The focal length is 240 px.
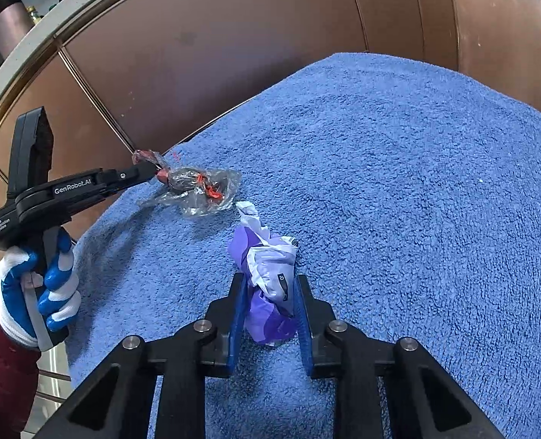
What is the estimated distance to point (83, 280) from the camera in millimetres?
218

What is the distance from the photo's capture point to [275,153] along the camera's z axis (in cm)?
22.0

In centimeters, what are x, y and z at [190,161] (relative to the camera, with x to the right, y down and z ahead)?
(-9.7, -7.0, 26.8)

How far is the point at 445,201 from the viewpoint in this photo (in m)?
0.129

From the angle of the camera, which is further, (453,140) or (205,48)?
(205,48)

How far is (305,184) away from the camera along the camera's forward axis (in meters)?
0.182

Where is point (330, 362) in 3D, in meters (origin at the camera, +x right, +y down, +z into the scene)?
(0.019, 0.047, 0.065)

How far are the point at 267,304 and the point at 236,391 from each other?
2.32 inches

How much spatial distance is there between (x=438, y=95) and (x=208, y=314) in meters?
0.308

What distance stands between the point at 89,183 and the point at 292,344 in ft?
0.634

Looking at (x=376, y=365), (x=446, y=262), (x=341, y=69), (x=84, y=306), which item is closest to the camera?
(x=376, y=365)

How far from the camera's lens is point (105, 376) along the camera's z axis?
0.047m

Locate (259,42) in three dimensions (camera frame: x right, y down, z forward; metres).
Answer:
(-0.020, -0.329, 0.349)

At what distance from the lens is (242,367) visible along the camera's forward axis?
0.115 metres

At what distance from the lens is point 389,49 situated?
18.02 inches

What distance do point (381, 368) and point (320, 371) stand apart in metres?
0.022

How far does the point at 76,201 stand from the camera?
140 millimetres

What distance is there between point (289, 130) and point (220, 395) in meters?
0.240

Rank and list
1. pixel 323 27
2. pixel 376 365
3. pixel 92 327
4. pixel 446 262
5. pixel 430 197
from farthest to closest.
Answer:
pixel 323 27
pixel 92 327
pixel 430 197
pixel 446 262
pixel 376 365

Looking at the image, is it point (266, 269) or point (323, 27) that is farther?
point (323, 27)

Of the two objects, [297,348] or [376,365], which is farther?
[297,348]

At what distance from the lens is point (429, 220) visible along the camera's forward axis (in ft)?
0.416
